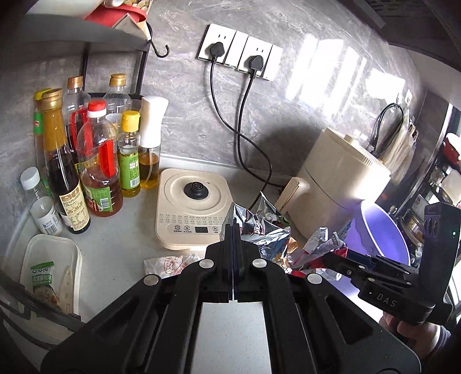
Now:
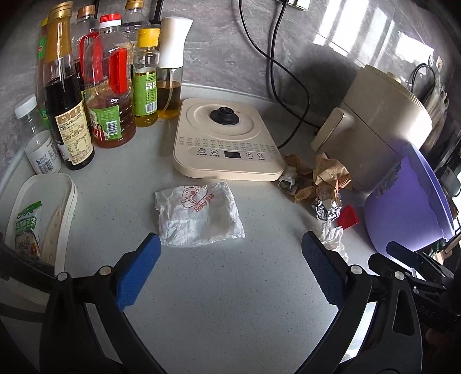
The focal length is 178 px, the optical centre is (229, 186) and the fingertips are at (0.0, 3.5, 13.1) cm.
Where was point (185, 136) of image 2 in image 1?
[164, 213]
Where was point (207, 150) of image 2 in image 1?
[182, 226]
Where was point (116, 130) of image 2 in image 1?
[108, 204]
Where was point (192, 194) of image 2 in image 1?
[171, 263]
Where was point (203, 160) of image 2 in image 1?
[178, 237]
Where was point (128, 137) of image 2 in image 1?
[117, 208]
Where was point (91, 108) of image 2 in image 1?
[86, 186]
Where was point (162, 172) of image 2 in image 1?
[147, 242]
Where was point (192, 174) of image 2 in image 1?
[170, 247]
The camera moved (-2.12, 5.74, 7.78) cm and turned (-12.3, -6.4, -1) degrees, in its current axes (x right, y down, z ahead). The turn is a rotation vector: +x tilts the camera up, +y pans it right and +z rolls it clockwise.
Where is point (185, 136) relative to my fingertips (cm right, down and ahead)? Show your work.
In image 1: (164, 213)
Lens distortion: too large to triangulate
Estimated depth ≈ 26.8 cm
Right of the camera ≈ -6.9 cm
Down from the camera ≈ -7.9 cm
From the fingertips = (right, down, depth) - fingertips = (-6.9, -7.9, 26.8) - (0.0, 3.5, 13.1) = (-6.9, -11.4, 13.7) cm
Between the fingers? no
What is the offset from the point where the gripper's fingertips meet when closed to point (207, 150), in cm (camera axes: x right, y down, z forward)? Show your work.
In image 1: (182, 226)
Lens distortion: too large to triangulate
Estimated depth ≈ 25.8 cm
Right of the camera = (x - centre x) * depth / focal length = (207 - 229) * 25.8 / 178 = -3.2 cm
Down from the camera = (y - centre y) * depth / focal length = (150 - 186) * 25.8 / 178 = -5.2 cm
From the fingertips = (right, down, depth) - fingertips = (-3.2, -5.2, 25.8) - (0.0, 3.5, 13.1) = (-3.2, -8.7, 12.7) cm
Between the fingers? no
